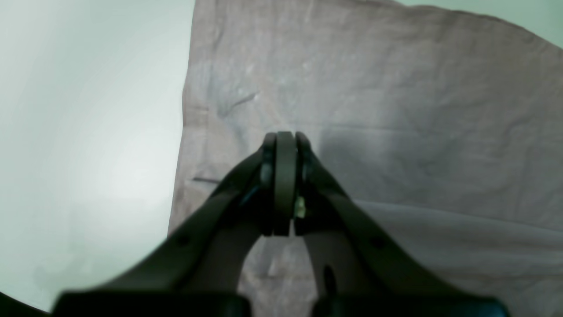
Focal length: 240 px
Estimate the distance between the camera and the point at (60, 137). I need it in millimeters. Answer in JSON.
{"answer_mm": 166}
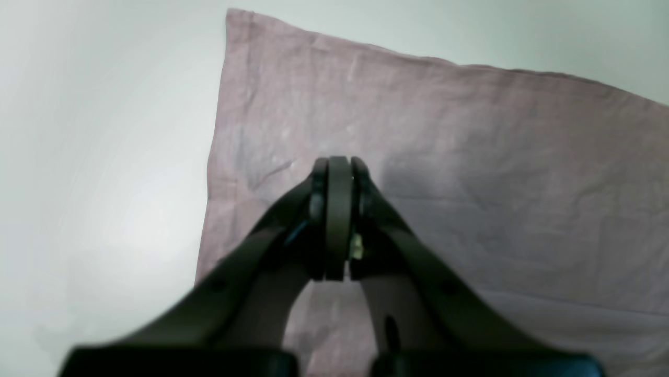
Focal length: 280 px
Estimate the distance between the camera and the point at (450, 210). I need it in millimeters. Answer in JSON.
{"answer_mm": 207}
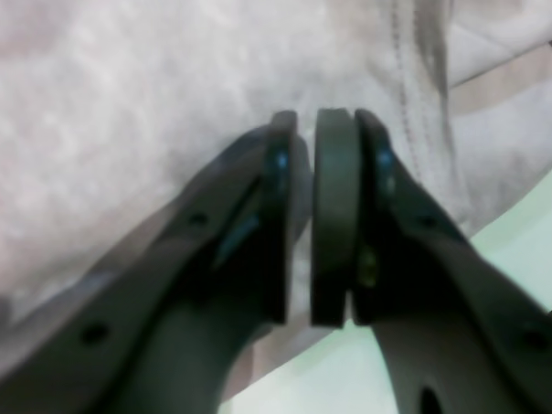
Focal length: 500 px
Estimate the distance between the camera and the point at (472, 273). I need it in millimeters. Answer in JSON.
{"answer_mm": 71}
